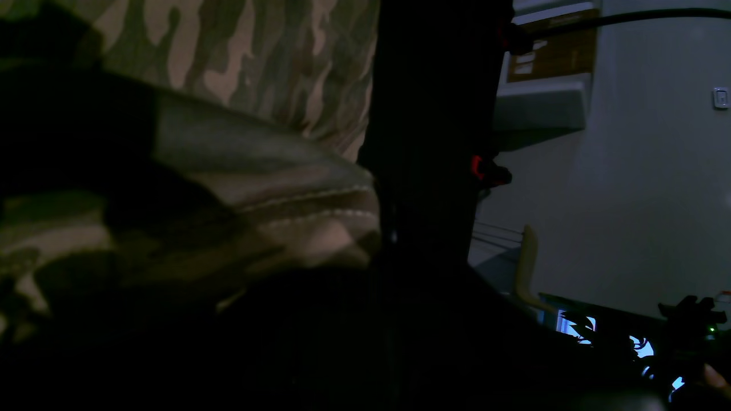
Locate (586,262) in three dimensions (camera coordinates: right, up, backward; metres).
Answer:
(1.183, -0.303, -1.675)

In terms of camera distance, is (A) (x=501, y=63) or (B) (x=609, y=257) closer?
(A) (x=501, y=63)

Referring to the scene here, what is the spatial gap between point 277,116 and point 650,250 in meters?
1.973

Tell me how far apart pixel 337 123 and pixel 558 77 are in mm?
1726

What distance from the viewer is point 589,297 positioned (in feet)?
5.403

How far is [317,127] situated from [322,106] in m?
0.015

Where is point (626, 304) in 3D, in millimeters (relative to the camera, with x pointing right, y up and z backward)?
(1300, -493, -1550)

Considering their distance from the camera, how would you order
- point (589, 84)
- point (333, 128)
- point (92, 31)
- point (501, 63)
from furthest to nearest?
1. point (589, 84)
2. point (501, 63)
3. point (333, 128)
4. point (92, 31)

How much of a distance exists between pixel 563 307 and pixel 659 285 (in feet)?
1.423

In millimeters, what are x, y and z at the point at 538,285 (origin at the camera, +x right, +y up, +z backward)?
(994, -460, -1799)

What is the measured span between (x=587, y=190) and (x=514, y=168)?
0.412 metres

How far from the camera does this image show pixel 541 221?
1838mm

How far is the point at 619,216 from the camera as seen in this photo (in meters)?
1.598

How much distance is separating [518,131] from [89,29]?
2.164 m

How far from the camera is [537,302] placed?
64.94 inches

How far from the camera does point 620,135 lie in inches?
63.64

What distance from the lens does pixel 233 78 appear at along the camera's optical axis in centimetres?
16.0

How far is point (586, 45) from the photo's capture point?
1.490 metres

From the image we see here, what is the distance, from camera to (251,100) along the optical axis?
16.8 centimetres

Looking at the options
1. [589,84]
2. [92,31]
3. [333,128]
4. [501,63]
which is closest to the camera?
[92,31]

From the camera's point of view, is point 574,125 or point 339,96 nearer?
point 339,96

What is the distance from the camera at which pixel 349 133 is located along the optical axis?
0.763 ft

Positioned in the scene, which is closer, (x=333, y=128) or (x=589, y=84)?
(x=333, y=128)
